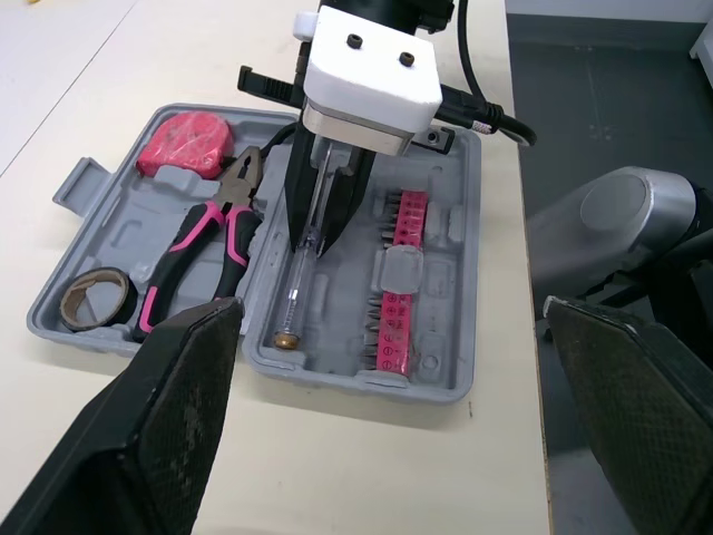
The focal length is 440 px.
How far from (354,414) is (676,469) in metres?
0.17

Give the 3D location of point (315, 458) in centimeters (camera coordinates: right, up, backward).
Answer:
(-2.2, -9.2, -21.3)

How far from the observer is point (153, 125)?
32.7 cm

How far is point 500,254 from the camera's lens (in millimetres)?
278

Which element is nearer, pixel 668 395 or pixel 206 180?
pixel 668 395

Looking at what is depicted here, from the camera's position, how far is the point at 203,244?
10.77 inches

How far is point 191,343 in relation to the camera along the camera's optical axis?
0.234 ft

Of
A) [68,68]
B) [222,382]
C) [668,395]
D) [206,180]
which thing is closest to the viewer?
[668,395]

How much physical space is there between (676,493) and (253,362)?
0.19 metres

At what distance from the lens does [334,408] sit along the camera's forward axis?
224 mm

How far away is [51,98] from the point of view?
1.233 ft

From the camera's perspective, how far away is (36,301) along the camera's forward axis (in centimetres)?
24.1

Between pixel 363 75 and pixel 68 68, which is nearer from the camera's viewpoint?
pixel 363 75

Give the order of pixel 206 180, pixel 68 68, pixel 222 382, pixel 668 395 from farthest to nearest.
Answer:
pixel 68 68 → pixel 206 180 → pixel 222 382 → pixel 668 395

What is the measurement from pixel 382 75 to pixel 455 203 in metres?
0.16

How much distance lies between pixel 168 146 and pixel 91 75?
6.44 inches

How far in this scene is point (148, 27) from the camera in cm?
43.6

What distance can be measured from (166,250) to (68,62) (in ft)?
0.91

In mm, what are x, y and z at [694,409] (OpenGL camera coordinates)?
(46, -19, -60)

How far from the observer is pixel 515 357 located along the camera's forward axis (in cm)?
24.2

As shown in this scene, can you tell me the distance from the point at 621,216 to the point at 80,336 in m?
0.40

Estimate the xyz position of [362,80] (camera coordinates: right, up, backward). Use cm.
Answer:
(0.1, 5.7, -13.1)

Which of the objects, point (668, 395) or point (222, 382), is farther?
point (222, 382)
